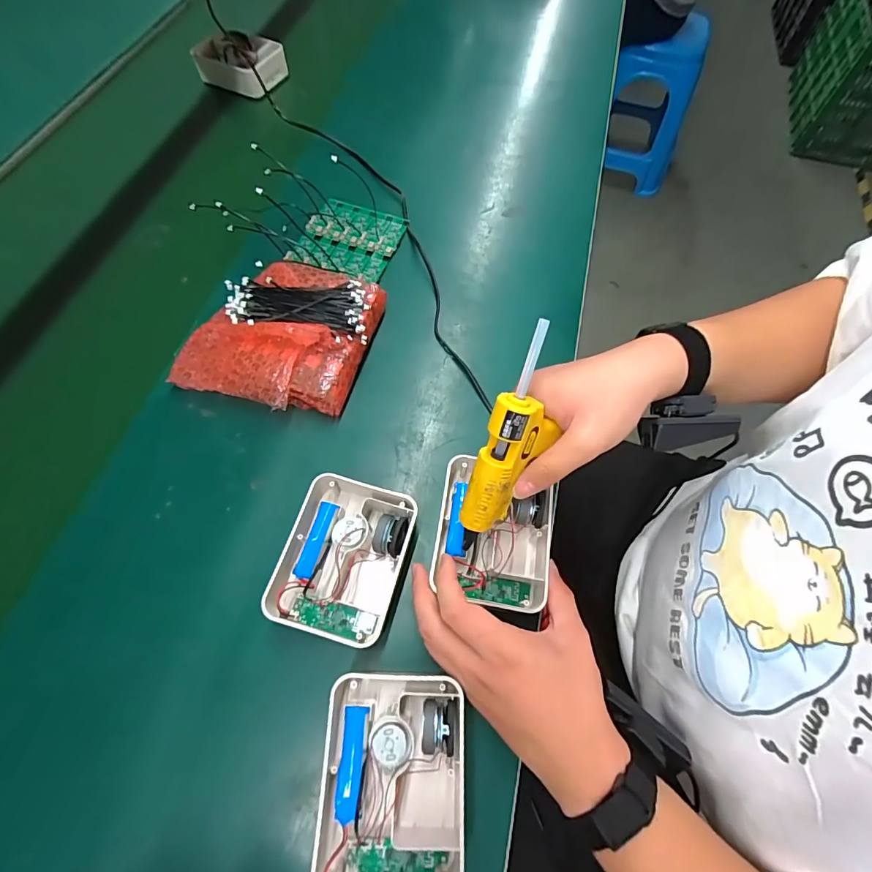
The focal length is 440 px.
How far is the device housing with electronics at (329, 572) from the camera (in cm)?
38.6
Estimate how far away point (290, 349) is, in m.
0.450
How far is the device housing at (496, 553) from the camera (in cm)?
40.1
